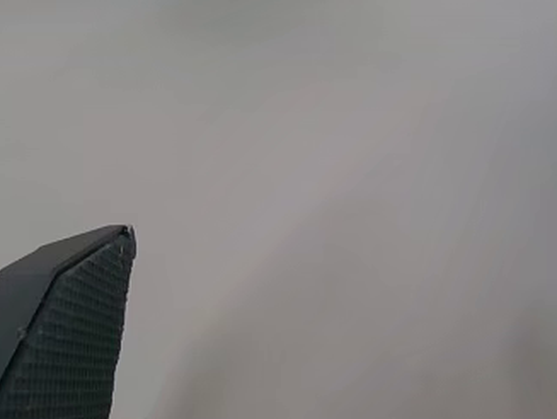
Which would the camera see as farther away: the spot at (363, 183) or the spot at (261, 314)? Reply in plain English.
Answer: The spot at (363, 183) is further.
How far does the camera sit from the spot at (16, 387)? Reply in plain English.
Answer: The depth is 6.5 centimeters.
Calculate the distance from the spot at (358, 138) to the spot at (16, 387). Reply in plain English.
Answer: Around 15.1 centimeters.
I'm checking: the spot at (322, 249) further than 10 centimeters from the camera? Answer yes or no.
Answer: Yes
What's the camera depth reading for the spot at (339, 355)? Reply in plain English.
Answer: 15.2 centimeters, roughly.
